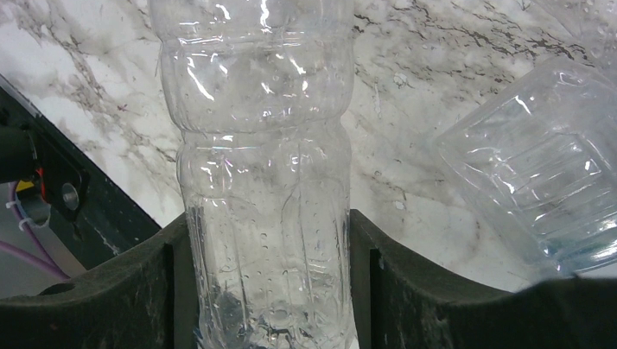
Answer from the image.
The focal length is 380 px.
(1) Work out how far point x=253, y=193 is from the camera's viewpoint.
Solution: It's about 10.7 centimetres away.
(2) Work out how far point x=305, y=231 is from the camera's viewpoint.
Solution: It's about 11.6 centimetres away.
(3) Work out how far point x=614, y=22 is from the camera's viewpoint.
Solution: It's about 16.7 centimetres away.
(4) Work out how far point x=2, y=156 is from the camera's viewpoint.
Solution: It's about 36.9 centimetres away.
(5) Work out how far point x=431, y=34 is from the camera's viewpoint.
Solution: It's about 20.2 centimetres away.
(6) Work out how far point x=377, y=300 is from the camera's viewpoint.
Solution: It's about 9.6 centimetres away.
